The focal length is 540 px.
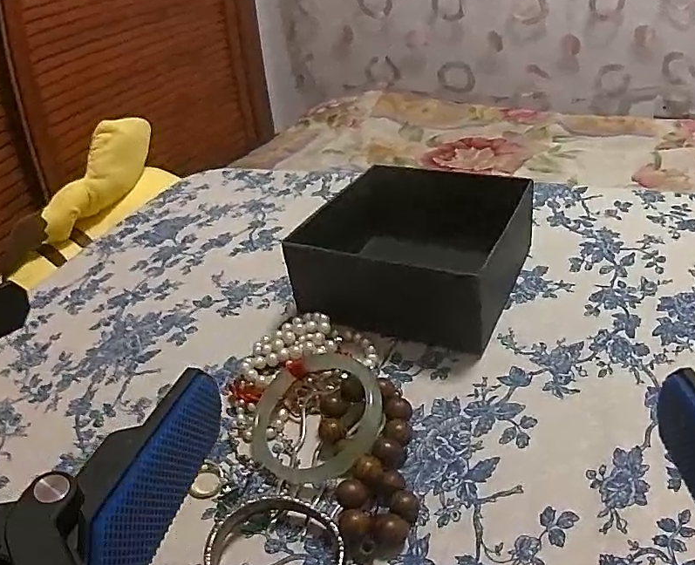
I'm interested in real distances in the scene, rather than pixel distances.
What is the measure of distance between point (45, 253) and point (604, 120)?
1352 mm

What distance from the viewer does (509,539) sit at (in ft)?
0.672

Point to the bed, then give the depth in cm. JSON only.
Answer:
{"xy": [660, 336], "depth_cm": 28.4}

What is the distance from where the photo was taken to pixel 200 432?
10.8 centimetres

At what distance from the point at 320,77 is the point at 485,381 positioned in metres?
2.317

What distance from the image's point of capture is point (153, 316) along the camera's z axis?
0.389m

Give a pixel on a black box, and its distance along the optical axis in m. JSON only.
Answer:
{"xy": [417, 283], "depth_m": 0.293}

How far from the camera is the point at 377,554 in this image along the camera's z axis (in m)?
0.212

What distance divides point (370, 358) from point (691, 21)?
2095 mm

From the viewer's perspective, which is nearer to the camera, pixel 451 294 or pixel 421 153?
pixel 451 294

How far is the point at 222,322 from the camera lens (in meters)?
0.372

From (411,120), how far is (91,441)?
1344mm

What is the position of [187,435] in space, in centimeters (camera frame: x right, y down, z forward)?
(-3.3, 3.1, 10.4)

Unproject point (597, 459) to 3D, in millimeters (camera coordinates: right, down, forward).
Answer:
(115, 87, 227)

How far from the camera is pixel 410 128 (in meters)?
1.442

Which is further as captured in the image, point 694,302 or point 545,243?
point 545,243

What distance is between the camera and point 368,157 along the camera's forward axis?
4.282 feet

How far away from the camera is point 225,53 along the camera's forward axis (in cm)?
135.8
